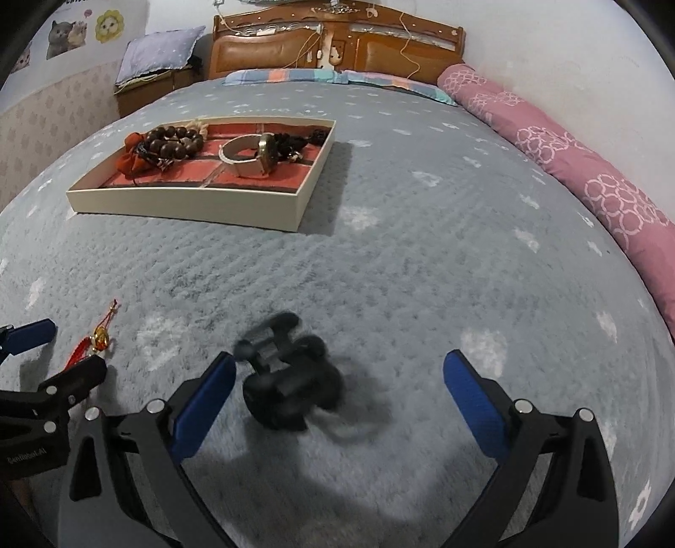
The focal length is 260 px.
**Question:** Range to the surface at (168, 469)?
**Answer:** Roughly 38 mm from the viewpoint.

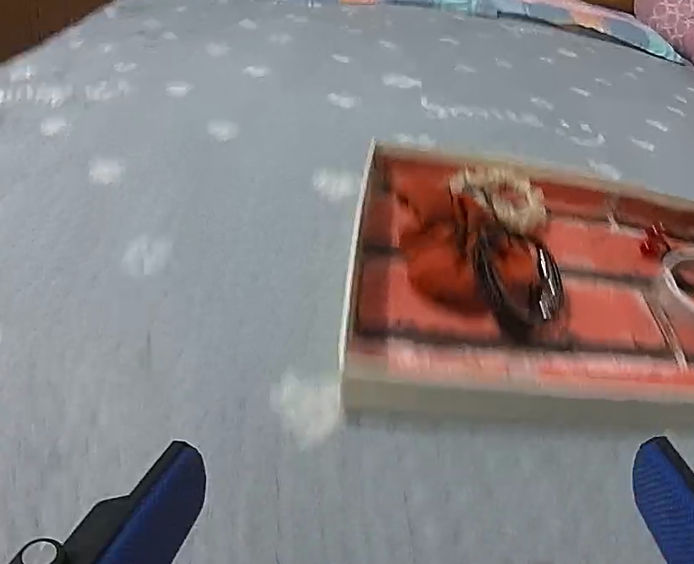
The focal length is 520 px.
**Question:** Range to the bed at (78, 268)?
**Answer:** Roughly 309 mm from the viewpoint.

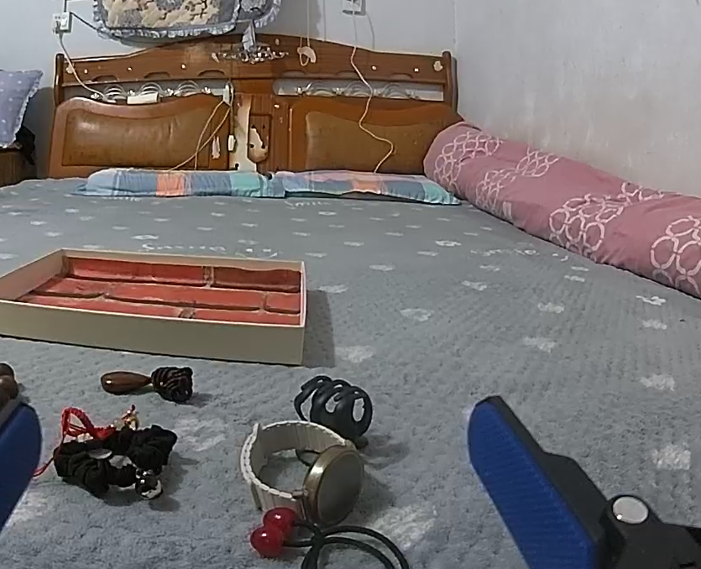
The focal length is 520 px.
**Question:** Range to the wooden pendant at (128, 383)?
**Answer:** Roughly 349 mm from the viewpoint.

